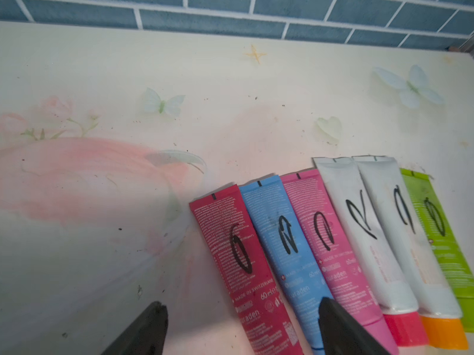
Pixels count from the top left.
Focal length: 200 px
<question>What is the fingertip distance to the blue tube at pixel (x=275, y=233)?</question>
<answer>about 7.3cm</answer>
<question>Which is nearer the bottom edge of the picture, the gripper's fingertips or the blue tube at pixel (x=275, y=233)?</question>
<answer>the gripper's fingertips</answer>
